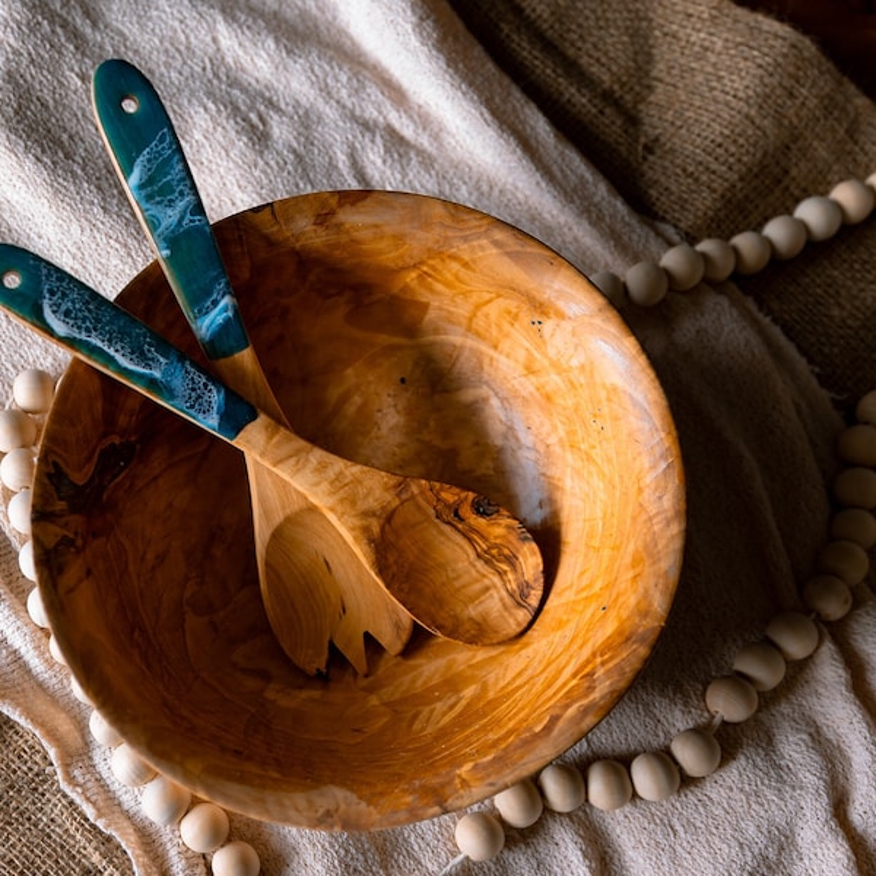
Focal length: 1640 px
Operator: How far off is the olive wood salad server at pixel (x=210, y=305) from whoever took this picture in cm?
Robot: It's about 66.6cm away.
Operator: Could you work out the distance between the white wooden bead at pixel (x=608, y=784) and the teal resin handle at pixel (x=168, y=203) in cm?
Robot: Approximately 32.8cm.
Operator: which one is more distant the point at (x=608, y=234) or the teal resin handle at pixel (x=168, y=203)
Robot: The farther one is the point at (x=608, y=234).
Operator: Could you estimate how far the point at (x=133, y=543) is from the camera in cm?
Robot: The point at (x=133, y=543) sits about 68.5cm away.
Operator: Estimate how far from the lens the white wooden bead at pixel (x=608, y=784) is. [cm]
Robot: It's roughly 75.1cm from the lens.
